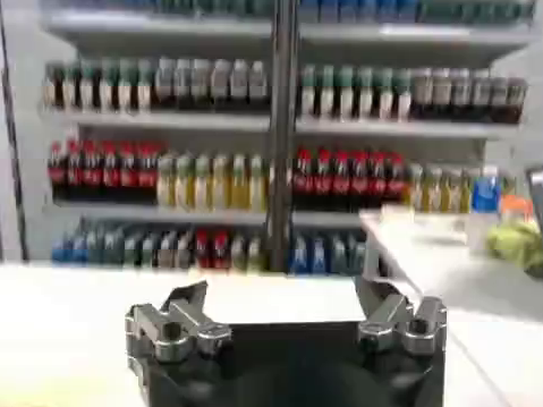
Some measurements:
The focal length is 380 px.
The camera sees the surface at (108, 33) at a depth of 4.9 feet.
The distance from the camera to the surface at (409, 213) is 3.7 feet.
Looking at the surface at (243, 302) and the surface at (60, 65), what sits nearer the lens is the surface at (243, 302).
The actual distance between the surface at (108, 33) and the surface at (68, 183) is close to 2.0 feet.
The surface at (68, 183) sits 4.9 feet from the camera.
